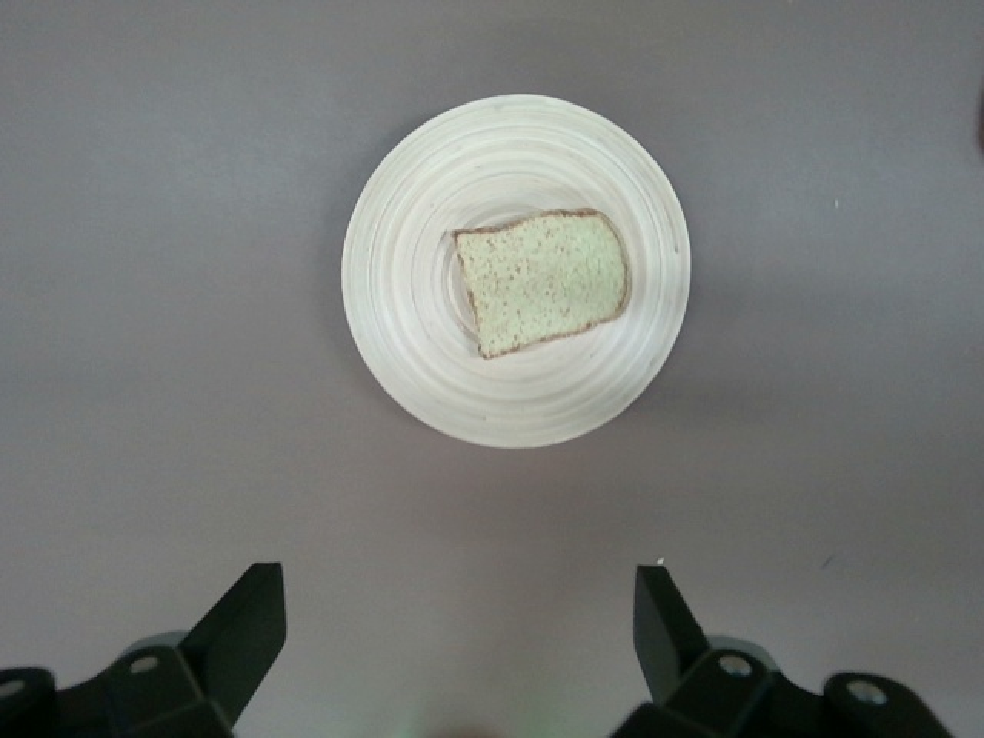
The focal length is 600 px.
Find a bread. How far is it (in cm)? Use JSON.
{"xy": [541, 282], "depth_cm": 52.7}
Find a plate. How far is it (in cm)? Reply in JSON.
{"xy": [415, 308], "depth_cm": 53.9}
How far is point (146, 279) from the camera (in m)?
0.538
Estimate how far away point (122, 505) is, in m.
0.590
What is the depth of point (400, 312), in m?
0.535
